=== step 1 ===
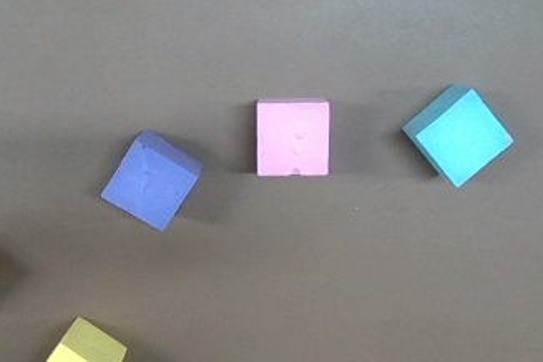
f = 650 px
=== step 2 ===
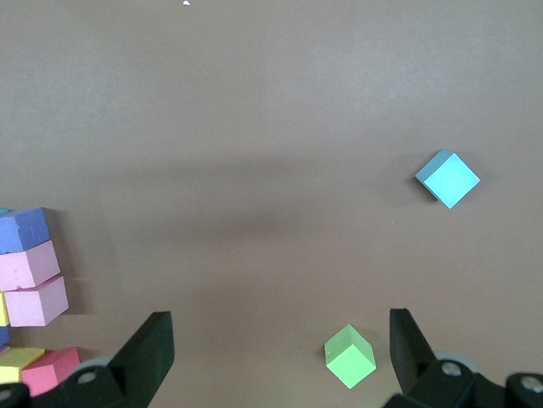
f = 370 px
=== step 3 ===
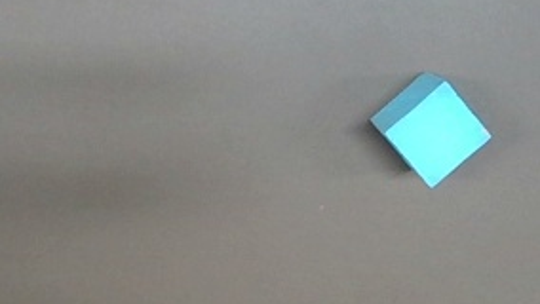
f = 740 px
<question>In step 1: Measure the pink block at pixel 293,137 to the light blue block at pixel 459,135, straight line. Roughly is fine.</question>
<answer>14 centimetres</answer>
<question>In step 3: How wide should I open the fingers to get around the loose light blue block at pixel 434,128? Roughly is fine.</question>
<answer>6 centimetres</answer>
